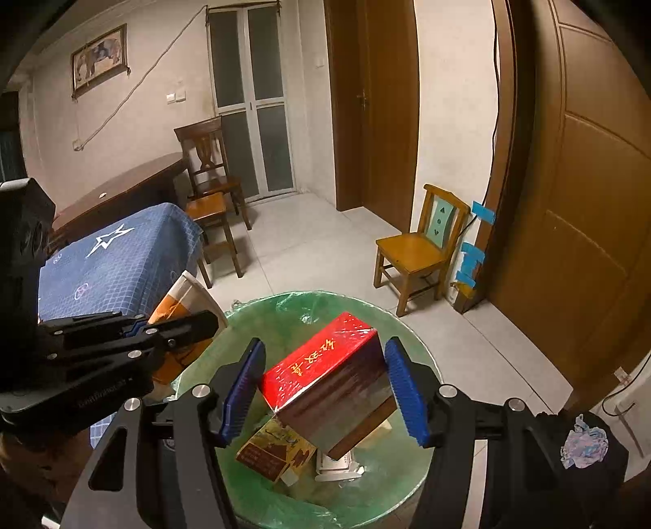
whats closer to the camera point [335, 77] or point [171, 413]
point [171, 413]
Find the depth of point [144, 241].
0.41 meters
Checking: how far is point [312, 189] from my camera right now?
2.67 meters
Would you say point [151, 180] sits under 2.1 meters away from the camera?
yes
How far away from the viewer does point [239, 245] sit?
1.91 meters
